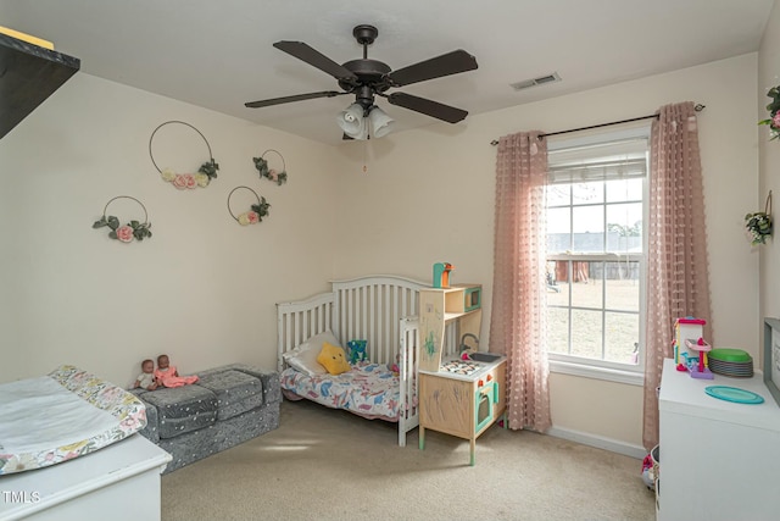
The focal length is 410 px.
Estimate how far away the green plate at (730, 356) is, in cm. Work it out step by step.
Edge pixels: (708, 354), (751, 357)
Actual size ~ 19.9 cm
Apparent size = sqrt((751 - 708)**2 + (357 - 354)**2) = 43 px
Depth = focal length * actual size / apparent size = 410 * 19.9 / 43 = 189.7 cm
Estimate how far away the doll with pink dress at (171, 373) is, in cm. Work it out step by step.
Edge pixels: (158, 356), (196, 382)
Actual size ~ 31.8 cm
Apparent size = sqrt((196 - 158)**2 + (382 - 356)**2) = 46 px
Depth = focal length * actual size / apparent size = 410 * 31.8 / 46 = 283.4 cm
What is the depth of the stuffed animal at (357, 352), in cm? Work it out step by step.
Edge pixels: (355, 339), (355, 364)
Actual size ~ 24.3 cm
Apparent size = 364 - 339 = 25 px
Depth = focal length * actual size / apparent size = 410 * 24.3 / 25 = 398.5 cm
